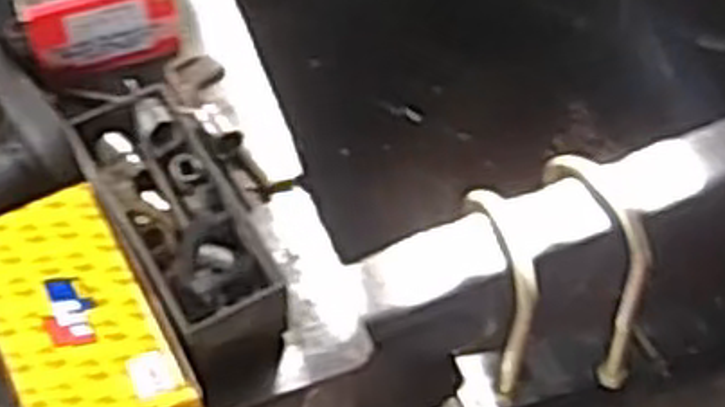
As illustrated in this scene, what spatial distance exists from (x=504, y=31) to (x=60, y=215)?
3.219 feet

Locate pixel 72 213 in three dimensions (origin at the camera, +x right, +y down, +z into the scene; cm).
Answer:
(-20.4, 0.7, 85.4)

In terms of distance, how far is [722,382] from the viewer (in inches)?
58.65

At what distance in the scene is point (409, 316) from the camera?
0.909 m

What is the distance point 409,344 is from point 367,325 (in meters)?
0.107

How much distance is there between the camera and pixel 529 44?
1716 millimetres

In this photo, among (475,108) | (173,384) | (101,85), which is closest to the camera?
(173,384)

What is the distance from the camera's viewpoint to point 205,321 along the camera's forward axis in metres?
0.816

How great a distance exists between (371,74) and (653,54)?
43.6 cm

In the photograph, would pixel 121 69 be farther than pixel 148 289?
Yes

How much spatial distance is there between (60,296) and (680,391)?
93.8 centimetres

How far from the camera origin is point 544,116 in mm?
1731

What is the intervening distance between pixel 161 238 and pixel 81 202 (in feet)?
0.199

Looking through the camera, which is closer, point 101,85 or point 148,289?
point 148,289

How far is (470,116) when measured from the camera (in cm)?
169.5

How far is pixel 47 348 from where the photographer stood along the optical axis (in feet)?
2.626

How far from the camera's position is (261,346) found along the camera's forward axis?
32.94 inches

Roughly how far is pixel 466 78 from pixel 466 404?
2.234 ft

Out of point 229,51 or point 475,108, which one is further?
point 475,108

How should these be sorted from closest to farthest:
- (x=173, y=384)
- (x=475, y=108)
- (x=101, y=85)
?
(x=173, y=384) → (x=101, y=85) → (x=475, y=108)

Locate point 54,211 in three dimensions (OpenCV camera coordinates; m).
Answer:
(-0.217, 0.006, 0.857)

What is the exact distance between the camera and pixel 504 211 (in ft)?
3.066

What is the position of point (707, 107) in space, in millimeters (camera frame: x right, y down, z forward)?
(436, -122, 1469)
